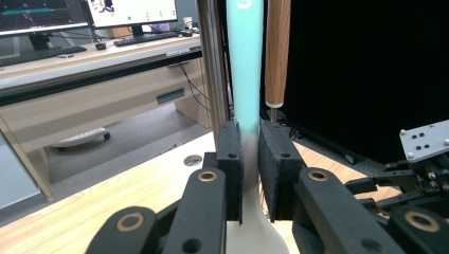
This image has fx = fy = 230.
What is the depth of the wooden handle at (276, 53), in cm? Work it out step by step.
Actual span ≈ 1.6 cm
Endpoints: (266, 53), (287, 54)
Span in the image = √((287 − 266)² + (54 − 53)²) = 21 px
Depth = focal length × actual span ÷ span in the image = 230 × 1.6 ÷ 21 = 17.5 cm
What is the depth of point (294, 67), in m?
1.377
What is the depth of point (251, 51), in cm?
9.3
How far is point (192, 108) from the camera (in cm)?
189.8
